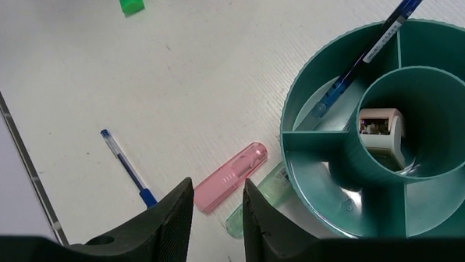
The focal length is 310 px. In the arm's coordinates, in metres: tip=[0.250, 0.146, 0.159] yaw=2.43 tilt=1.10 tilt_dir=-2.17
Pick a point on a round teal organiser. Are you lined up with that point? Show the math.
Round teal organiser: at (425, 73)
Spot straight below the gripper: (257, 199)
Gap right in the picture ≈ 0.110 m
Gap up in the picture ≈ 0.063 m
Picture right, in the arm's axes = (cos(yaw), sin(yaw)) = (cos(2.43), sin(2.43)) = (-0.757, 0.653)
Picture up, in the arm's axes = (-sin(yaw), cos(yaw)) = (-0.653, -0.757)
Move = gap right × picture right + gap up × picture up = 0.110 × (-0.757, 0.653) + 0.063 × (-0.653, -0.757) = (-0.124, 0.024) m
Target = tip + move = (0.250, 0.146) + (-0.124, 0.024) = (0.126, 0.170) m
Length of the move = √((-0.124)² + 0.024²) = 0.126 m
Lined up (within 0.02 m)? 0.126 ≥ 0.02, so no
